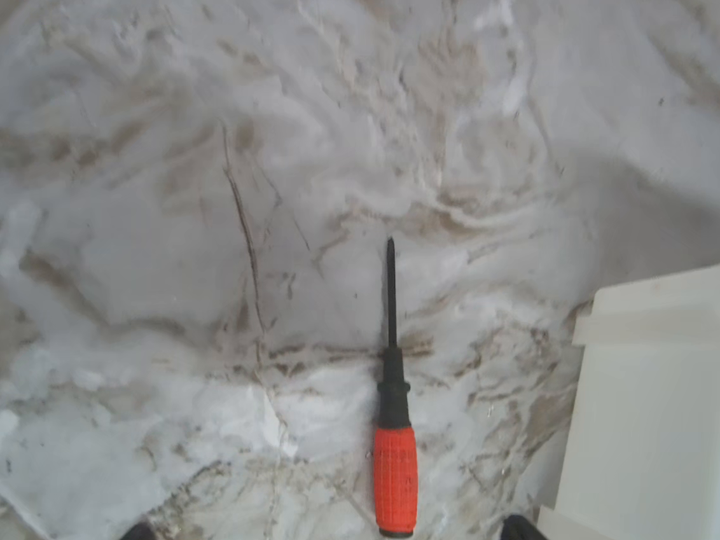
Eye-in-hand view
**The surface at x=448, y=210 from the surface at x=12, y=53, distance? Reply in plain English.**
As the crow flies, the surface at x=448, y=210 to the surface at x=12, y=53 is 20.3 centimeters.

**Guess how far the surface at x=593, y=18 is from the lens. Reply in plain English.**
Judging by eye, the surface at x=593, y=18 is 26.3 centimeters from the camera.

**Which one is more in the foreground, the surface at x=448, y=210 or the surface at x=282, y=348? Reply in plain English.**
Between the surface at x=448, y=210 and the surface at x=282, y=348, the lens is nearest to the surface at x=282, y=348.

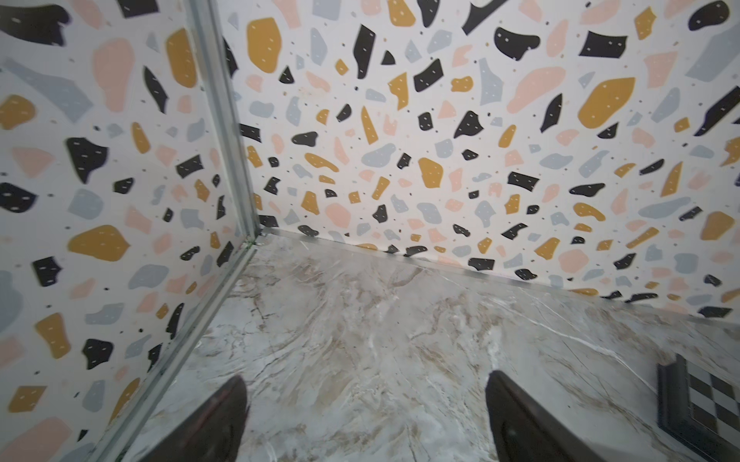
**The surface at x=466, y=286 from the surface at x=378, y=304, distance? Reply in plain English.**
As the crow flies, the surface at x=466, y=286 to the surface at x=378, y=304 is 19.3 centimeters.

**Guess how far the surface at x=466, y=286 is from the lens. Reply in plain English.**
Judging by eye, the surface at x=466, y=286 is 53.0 centimeters from the camera.

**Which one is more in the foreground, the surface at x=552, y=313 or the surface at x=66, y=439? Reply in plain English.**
Between the surface at x=552, y=313 and the surface at x=66, y=439, the lens is nearest to the surface at x=66, y=439.

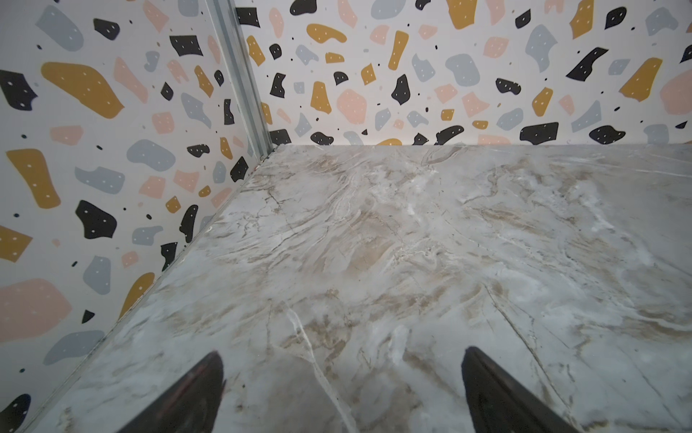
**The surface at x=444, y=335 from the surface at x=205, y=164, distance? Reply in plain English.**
As the crow flies, the surface at x=444, y=335 to the surface at x=205, y=164 is 40.4 centimeters.

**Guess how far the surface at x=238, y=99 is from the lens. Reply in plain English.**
Judging by eye, the surface at x=238, y=99 is 45.8 centimeters from the camera.

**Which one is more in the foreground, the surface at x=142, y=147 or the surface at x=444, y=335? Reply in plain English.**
Between the surface at x=142, y=147 and the surface at x=444, y=335, the lens is nearest to the surface at x=444, y=335.

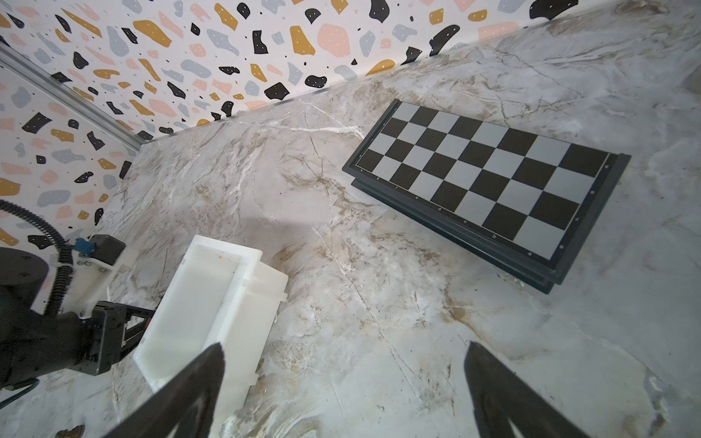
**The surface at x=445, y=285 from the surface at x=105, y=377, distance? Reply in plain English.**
As the crow flies, the surface at x=445, y=285 to the surface at x=105, y=377 is 53.2 centimeters.

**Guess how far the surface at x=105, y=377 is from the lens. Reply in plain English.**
Judging by eye, the surface at x=105, y=377 is 38.9 centimeters from the camera.

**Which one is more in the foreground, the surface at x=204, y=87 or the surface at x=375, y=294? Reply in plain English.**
Between the surface at x=204, y=87 and the surface at x=375, y=294, the lens is nearest to the surface at x=375, y=294.

